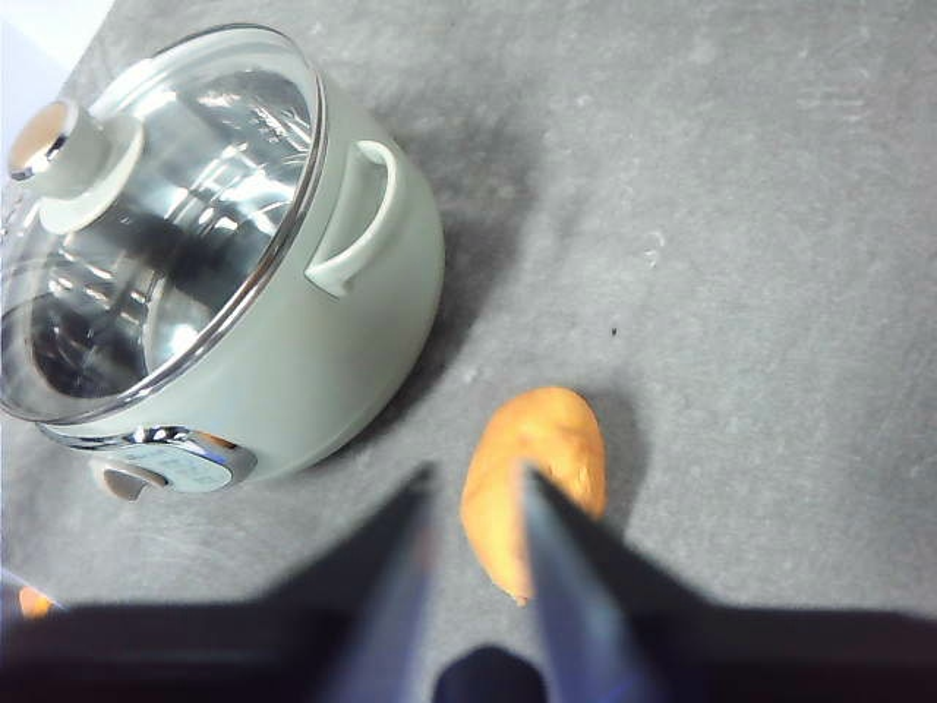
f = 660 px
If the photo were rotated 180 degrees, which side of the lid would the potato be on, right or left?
left

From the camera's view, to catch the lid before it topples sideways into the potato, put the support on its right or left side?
right

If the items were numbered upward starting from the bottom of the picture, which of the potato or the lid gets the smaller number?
the potato

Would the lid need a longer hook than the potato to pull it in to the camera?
yes

